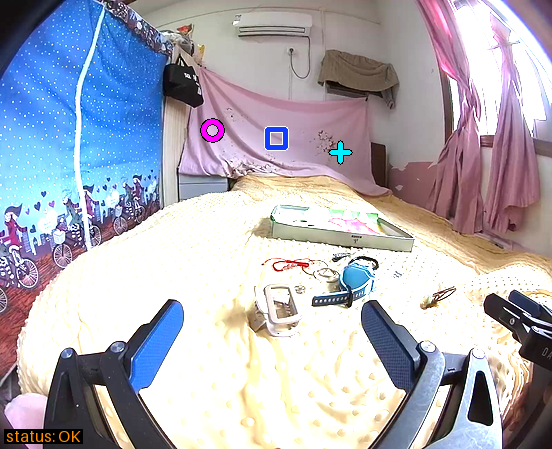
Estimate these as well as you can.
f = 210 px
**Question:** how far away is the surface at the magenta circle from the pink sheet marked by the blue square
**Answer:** 57.1 centimetres.

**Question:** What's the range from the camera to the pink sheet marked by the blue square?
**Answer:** 177.5 centimetres.

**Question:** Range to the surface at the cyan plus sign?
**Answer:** 181.0 centimetres.

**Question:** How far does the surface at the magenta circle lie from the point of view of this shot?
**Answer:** 159.7 centimetres.

